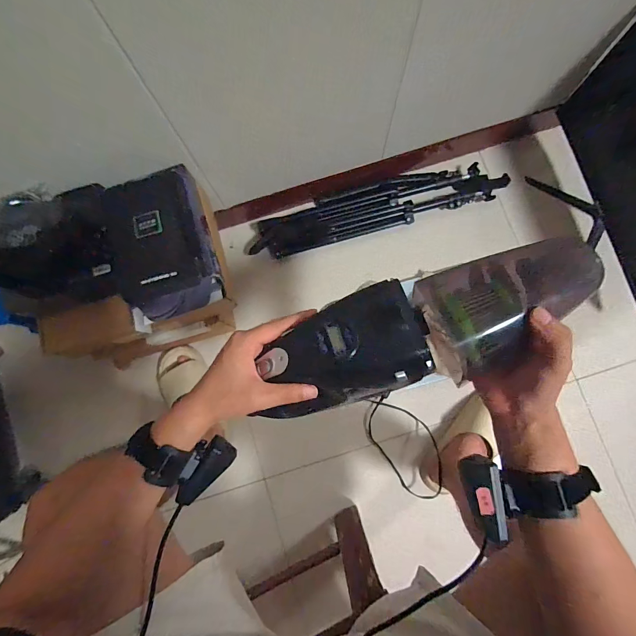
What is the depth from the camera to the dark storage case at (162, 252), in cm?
57.0
